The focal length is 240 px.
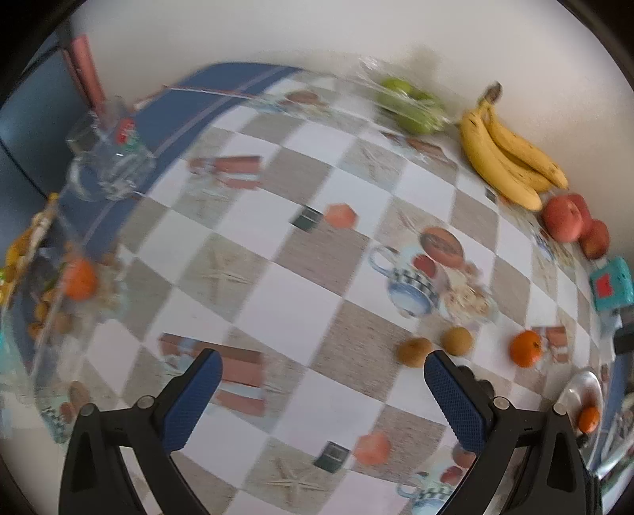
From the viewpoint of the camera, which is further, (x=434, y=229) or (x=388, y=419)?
(x=434, y=229)

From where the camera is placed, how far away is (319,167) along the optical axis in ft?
0.780

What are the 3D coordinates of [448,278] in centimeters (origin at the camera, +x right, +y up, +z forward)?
(11.9, 0.0, 20.7)

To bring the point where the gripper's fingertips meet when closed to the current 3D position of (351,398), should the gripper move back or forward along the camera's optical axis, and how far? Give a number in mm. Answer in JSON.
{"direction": "forward", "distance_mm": 37}

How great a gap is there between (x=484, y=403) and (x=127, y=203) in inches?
13.86

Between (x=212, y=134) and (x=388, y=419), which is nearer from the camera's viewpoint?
(x=388, y=419)

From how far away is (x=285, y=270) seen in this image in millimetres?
199

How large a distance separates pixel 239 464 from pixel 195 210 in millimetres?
233

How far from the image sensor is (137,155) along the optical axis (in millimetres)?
203

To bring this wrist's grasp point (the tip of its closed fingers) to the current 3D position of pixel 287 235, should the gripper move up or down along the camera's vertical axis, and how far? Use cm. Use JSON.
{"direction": "up", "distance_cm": 7.2}

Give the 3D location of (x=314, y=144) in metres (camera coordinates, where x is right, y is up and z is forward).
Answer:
(-0.007, 0.153, 0.248)

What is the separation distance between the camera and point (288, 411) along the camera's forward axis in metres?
0.161

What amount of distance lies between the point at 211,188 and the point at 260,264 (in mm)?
107

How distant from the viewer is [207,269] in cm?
19.4

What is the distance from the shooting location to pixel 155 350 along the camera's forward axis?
0.166 meters

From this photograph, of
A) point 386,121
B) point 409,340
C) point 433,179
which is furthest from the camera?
point 386,121

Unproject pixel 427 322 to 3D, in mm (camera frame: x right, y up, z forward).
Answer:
(90, -37, 192)

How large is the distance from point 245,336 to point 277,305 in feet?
0.116

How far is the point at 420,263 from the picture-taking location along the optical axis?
0.689ft

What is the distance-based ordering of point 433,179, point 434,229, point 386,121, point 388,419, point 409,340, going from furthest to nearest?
point 386,121
point 433,179
point 434,229
point 409,340
point 388,419

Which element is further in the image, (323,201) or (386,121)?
(386,121)

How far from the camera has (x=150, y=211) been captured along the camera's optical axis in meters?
0.211

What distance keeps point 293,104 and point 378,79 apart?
15.3 centimetres

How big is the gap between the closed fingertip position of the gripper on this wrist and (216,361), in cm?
5.7

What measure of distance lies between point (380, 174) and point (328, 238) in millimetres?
102

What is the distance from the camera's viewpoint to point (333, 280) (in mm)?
199

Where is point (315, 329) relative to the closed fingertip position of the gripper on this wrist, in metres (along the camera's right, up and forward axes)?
(-0.004, -0.004, 0.054)
